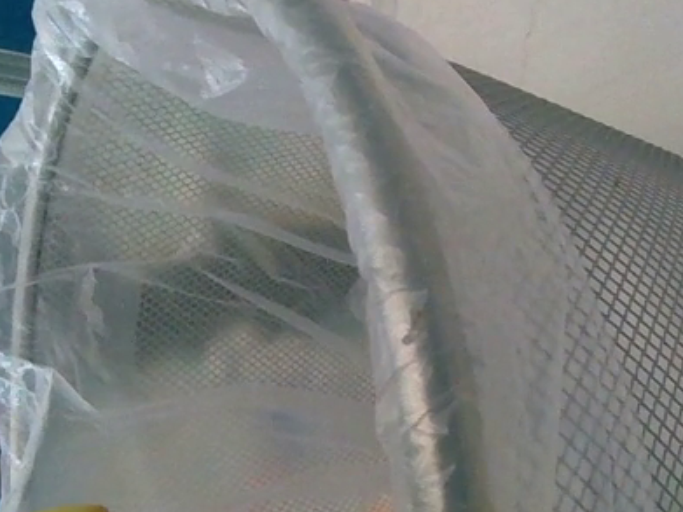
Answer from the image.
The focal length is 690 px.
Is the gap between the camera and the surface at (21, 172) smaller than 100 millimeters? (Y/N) N.
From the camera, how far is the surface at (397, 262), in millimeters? 83 millimeters.
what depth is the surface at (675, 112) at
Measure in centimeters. 34.1 centimeters.
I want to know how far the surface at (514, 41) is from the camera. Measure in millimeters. 438 millimeters.
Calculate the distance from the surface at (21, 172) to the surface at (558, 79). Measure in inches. 11.8 inches.
